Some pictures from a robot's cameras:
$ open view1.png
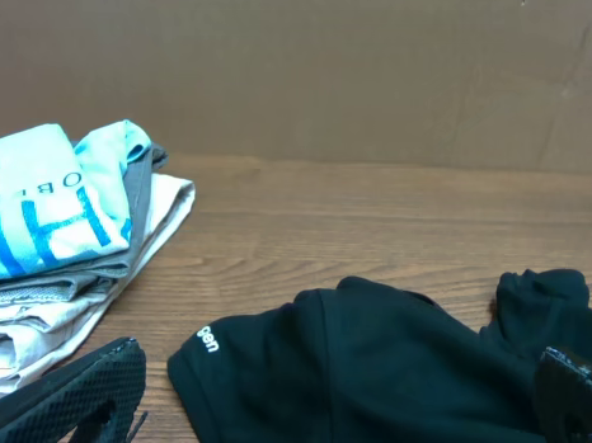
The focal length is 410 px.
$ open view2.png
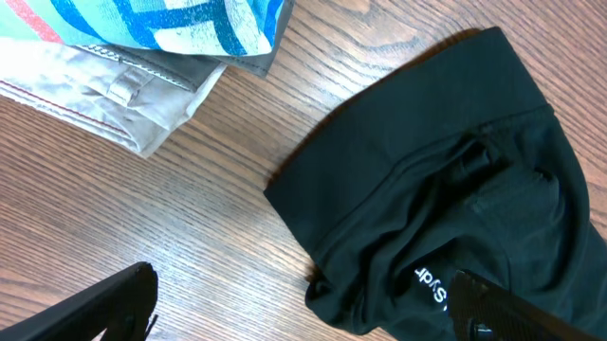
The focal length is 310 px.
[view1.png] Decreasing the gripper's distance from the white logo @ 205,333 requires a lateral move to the left.
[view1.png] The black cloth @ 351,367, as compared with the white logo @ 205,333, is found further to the right in the image.
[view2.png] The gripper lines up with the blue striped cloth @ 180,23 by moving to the left.
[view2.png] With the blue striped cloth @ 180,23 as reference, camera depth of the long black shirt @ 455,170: farther.
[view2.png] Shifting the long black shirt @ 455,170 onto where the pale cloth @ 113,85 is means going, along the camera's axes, 19.7 centimeters left, 4.3 centimeters up and 5.4 centimeters back.
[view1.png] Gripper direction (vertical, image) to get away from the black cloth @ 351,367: up.
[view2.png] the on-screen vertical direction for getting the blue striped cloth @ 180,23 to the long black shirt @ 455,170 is down
